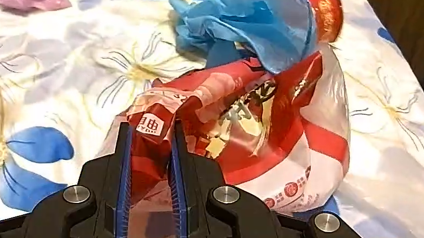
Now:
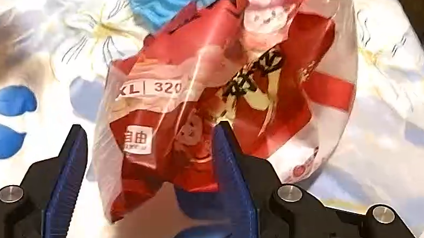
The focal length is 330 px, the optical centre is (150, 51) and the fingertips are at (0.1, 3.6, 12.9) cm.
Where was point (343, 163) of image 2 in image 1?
[384, 204]
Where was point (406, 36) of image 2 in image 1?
[417, 94]
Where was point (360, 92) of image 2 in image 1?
[389, 143]
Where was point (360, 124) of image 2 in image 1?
[391, 171]
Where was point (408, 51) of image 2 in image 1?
[420, 106]
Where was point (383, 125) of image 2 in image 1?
[410, 172]
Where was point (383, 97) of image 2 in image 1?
[406, 148]
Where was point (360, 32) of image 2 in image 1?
[382, 89]
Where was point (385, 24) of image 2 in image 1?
[401, 81]
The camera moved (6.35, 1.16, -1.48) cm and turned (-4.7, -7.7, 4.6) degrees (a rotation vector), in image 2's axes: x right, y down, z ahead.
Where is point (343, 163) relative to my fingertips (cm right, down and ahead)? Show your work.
Same point in image 1: (384, 204)
Lens distortion: too large to triangulate
Depth by eye ≈ 13.8 cm
Right of the camera ≈ 9.7 cm
Down from the camera ≈ 5.6 cm
Offset = (right, down, depth) - fingertips = (9.7, 5.6, 13.8) - (0.1, 3.6, 12.9) = (9.6, 2.0, 0.9) cm
Between the fingers? no
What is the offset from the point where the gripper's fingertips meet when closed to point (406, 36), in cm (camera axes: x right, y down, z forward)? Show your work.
Same point in image 1: (417, 94)
Lens distortion: too large to triangulate
Depth by eye ≈ 19.9 cm
Right of the camera ≈ 20.0 cm
Down from the camera ≈ -1.1 cm
Offset = (right, down, depth) - fingertips = (20.0, -1.1, 19.9) - (0.1, 3.6, 12.9) = (19.9, -4.7, 7.0) cm
Between the fingers? no
